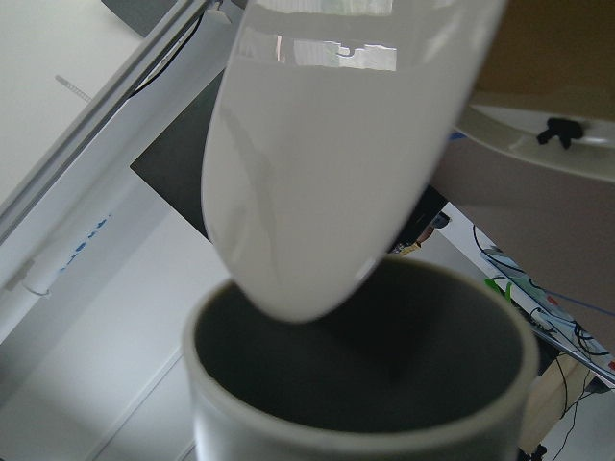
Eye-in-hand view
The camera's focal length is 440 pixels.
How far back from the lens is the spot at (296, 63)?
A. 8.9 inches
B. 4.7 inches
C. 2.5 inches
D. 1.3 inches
B

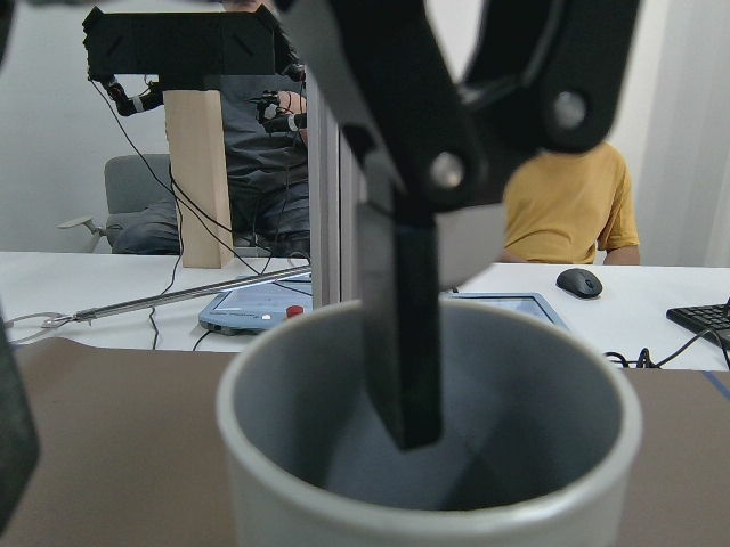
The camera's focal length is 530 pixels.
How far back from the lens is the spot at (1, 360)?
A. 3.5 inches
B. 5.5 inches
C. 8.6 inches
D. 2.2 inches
A

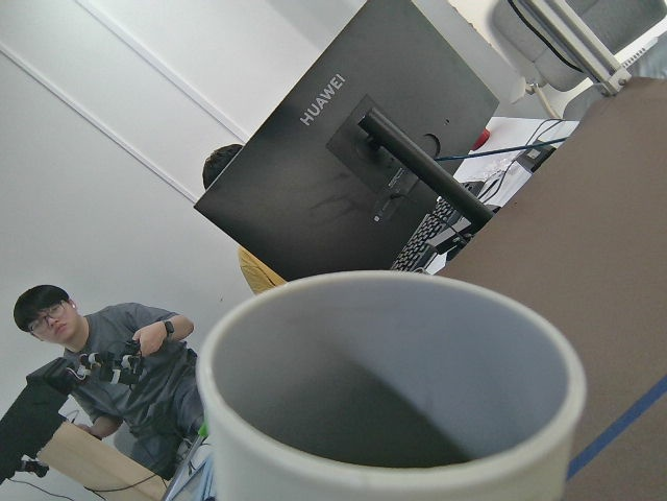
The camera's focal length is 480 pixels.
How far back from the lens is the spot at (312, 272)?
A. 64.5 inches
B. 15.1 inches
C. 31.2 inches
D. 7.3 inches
C

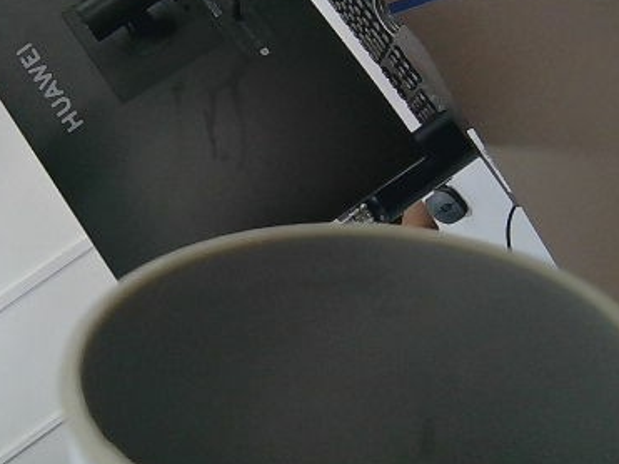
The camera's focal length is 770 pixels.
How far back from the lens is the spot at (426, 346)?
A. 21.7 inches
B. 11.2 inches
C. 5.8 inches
C

